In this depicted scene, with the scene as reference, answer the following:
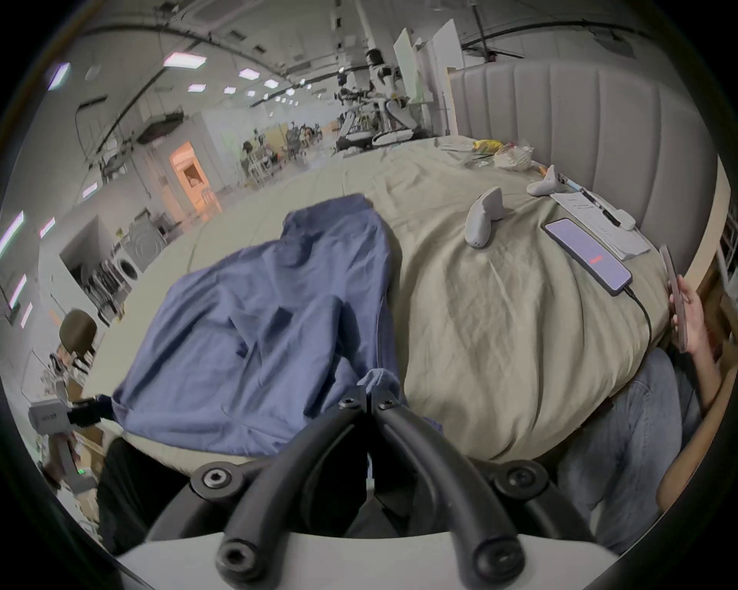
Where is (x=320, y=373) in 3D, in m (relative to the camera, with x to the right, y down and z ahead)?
(-0.042, 0.067, 0.178)

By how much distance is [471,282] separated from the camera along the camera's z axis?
0.241 metres

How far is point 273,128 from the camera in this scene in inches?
192.86

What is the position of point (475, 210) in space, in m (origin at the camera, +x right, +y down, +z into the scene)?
(0.167, -0.133, 0.302)

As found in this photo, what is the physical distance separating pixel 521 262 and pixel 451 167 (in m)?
0.409

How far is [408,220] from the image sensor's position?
0.365 m

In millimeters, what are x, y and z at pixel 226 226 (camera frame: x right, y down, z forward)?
(-551, -265, 697)

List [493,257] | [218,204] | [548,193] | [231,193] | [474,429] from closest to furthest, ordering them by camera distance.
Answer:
[474,429], [493,257], [548,193], [218,204], [231,193]

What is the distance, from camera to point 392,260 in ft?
0.990

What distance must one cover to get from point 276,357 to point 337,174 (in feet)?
2.336

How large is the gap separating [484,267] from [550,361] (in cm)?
14.1

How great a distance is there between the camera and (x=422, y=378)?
7.12 inches

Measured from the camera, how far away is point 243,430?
6.35 inches

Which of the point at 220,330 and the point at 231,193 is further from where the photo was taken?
the point at 231,193

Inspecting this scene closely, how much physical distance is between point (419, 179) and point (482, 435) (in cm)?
53.6

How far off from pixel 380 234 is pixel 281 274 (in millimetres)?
169

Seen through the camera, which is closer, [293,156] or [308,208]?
[308,208]

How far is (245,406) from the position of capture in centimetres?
18.1

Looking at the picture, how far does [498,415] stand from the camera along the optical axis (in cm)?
13.8

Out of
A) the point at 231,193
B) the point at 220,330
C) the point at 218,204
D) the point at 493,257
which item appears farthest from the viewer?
the point at 231,193

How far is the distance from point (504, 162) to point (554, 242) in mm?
350

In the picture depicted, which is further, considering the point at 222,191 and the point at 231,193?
the point at 222,191

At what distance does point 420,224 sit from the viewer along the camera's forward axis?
0.349 metres
